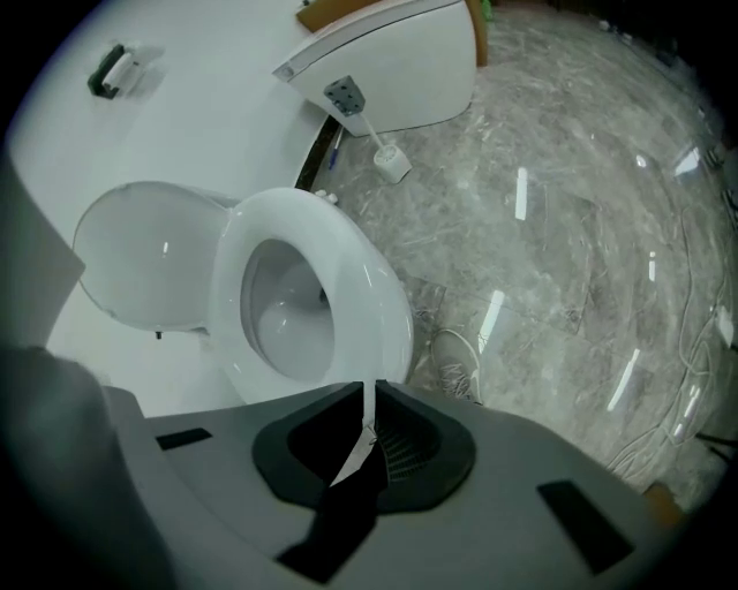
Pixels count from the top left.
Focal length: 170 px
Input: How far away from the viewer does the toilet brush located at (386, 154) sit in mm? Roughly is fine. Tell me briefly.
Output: The depth is 490 mm.
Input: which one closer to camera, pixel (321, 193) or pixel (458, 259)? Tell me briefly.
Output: Looks like pixel (458, 259).
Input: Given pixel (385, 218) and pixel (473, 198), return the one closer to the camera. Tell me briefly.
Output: Looks like pixel (473, 198).
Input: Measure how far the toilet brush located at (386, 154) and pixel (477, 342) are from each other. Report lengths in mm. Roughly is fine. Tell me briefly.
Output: roughly 644 mm
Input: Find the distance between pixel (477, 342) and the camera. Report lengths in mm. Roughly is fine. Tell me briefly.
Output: Depth: 410 mm.
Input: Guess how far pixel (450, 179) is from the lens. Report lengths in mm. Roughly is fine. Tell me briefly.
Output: The depth is 469 mm.
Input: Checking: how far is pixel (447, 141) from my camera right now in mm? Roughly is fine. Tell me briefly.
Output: It's about 471 mm away.
